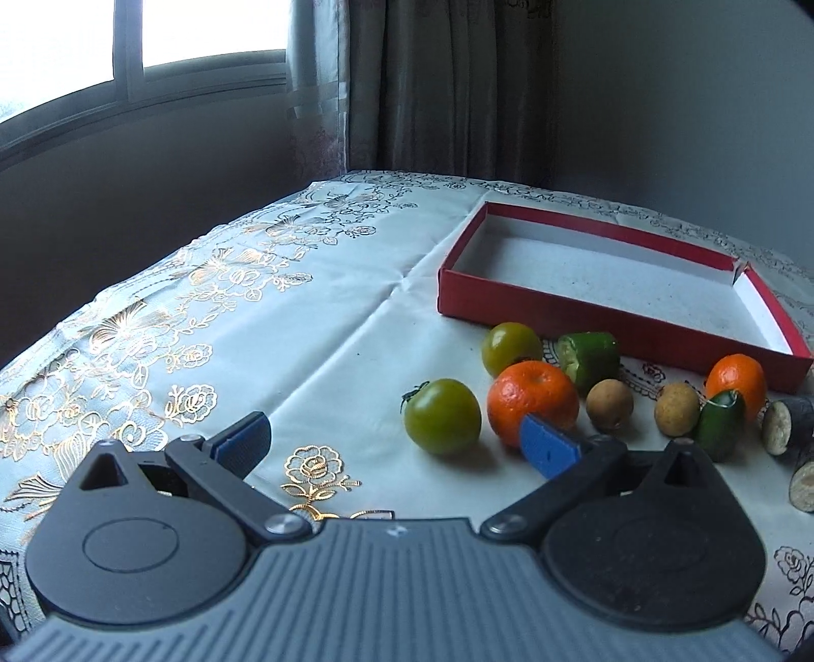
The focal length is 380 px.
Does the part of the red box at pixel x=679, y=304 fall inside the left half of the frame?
No.

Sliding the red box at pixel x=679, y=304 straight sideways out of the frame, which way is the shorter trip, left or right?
Right.

